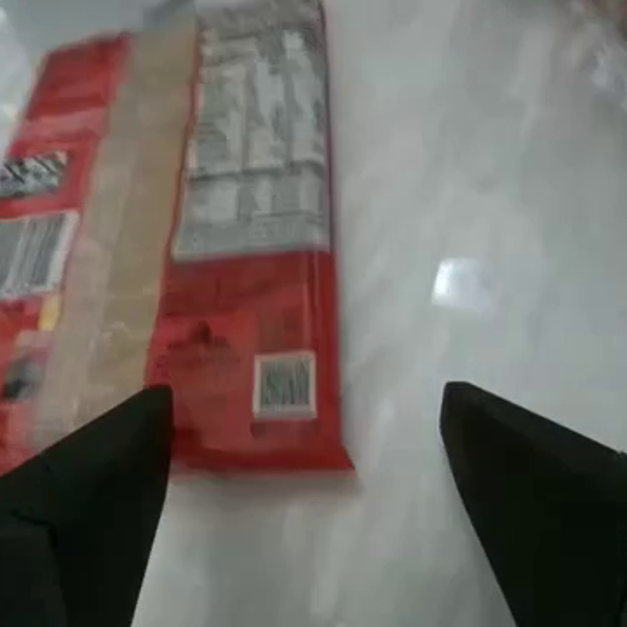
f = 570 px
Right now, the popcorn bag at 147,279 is 5 centimetres from the gripper tips.
